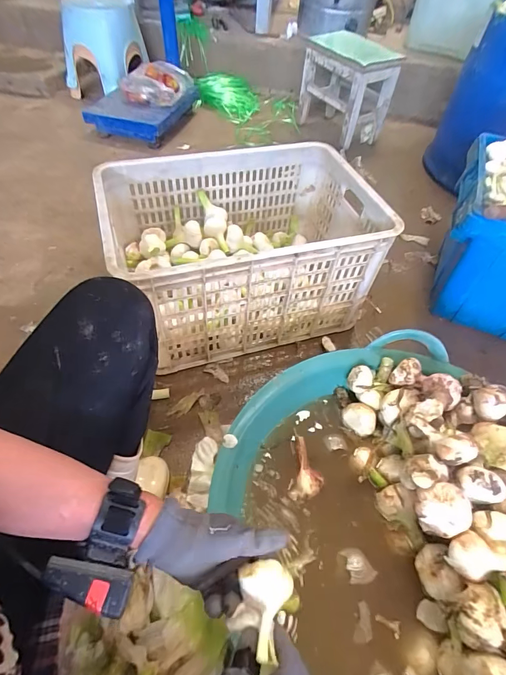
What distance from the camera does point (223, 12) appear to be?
5.011ft

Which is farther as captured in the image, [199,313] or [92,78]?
[92,78]

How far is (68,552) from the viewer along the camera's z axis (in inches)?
11.69

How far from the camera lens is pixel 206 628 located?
1.244ft

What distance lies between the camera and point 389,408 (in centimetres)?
56.1

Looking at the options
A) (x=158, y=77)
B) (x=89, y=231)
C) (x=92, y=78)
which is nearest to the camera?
(x=89, y=231)

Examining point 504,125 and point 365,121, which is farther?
point 365,121

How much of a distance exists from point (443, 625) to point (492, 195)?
780mm

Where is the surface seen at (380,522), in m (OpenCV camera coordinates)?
(0.185, 0.269, 0.515)

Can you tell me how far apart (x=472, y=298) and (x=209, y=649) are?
2.752ft

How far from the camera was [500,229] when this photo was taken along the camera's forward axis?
67.9 cm

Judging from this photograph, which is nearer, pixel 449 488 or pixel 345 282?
pixel 449 488

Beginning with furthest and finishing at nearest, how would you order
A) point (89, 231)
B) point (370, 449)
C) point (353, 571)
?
1. point (89, 231)
2. point (370, 449)
3. point (353, 571)

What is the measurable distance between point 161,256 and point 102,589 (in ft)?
2.097

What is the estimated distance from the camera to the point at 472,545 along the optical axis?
41.0 cm

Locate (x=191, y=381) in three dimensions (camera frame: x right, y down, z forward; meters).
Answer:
(-0.131, 0.093, 0.756)

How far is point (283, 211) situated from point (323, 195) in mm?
116

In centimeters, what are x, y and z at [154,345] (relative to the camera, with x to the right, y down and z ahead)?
(-11.7, 1.0, 42.4)

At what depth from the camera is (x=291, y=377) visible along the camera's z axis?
0.585 m

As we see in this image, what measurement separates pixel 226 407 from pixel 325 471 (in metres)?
0.246

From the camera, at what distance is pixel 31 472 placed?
0.278 meters

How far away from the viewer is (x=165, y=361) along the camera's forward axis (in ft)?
2.454

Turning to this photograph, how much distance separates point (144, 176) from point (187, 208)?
12.8 centimetres
